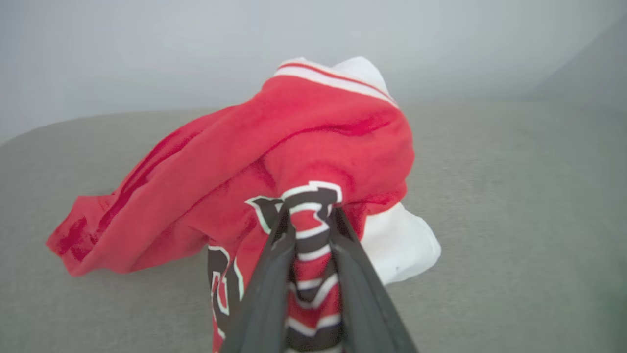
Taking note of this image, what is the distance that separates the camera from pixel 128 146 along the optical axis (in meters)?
0.265

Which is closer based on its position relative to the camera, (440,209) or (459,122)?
(440,209)

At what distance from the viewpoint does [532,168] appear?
0.349 meters

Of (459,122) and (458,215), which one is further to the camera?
(459,122)

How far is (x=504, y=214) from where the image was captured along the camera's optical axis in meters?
0.289

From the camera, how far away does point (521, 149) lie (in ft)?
1.210

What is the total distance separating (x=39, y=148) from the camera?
9.91 inches

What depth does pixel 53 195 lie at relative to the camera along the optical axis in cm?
23.0

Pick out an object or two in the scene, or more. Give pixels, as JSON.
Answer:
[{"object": "garment", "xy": [303, 132]}]

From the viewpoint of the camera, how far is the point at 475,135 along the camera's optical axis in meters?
0.367

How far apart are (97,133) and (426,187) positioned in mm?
394

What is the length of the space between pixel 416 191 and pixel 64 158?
0.397 metres

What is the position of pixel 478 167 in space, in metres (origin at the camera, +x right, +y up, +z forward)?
(0.233, 0.002, 0.332)

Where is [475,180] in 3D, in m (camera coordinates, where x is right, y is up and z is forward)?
(0.219, -0.014, 0.319)

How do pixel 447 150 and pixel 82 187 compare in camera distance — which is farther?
pixel 447 150

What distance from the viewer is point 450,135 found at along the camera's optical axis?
1.168 ft

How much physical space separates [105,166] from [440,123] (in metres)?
0.437
